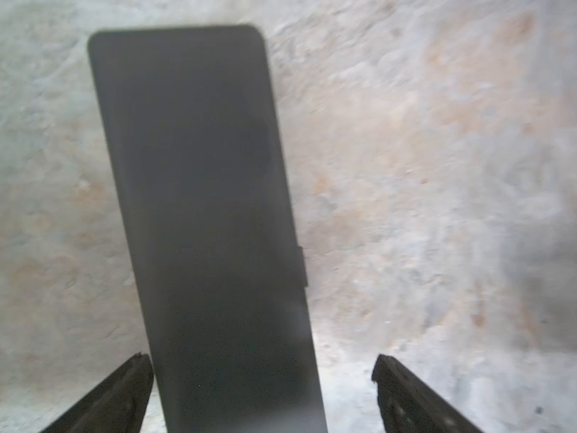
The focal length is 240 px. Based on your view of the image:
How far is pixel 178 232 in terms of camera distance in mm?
102

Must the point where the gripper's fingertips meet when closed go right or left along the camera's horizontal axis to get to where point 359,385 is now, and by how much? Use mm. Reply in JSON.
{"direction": "right", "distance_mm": 49}

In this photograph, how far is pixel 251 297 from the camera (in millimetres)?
109

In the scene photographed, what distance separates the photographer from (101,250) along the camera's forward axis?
0.101 m

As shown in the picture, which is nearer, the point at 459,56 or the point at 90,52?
the point at 90,52

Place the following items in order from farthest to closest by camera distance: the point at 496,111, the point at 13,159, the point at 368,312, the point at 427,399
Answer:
the point at 496,111 → the point at 368,312 → the point at 13,159 → the point at 427,399

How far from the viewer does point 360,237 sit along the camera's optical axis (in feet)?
0.454

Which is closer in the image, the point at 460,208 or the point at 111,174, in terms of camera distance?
the point at 111,174

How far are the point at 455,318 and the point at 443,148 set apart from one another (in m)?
0.097

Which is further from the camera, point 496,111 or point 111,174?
point 496,111

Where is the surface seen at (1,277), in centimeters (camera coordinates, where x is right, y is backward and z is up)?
(-12.2, -8.9, -2.4)

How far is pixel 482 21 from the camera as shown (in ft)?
0.535

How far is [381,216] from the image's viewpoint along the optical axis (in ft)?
0.467

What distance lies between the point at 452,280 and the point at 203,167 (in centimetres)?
15.8

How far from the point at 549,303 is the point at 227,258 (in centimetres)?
22.1

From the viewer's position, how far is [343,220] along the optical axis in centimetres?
13.6

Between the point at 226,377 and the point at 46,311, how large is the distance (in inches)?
3.29

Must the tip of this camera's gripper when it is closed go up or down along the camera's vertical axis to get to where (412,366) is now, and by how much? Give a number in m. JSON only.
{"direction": "down", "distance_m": 0.030}

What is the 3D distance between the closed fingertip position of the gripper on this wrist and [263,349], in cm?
1.9

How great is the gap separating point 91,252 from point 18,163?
0.045 metres

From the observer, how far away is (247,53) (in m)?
0.117

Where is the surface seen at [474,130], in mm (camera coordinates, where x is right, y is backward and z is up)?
(112, -162, 49)

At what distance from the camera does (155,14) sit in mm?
108

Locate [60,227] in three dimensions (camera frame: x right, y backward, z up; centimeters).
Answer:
(-10.0, -9.6, -0.4)

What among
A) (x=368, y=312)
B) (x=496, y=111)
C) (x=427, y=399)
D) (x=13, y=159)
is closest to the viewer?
(x=427, y=399)

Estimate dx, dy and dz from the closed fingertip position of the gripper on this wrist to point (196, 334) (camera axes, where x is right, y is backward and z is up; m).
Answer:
(-0.031, -0.009, 0.005)

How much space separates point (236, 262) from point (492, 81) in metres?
0.187
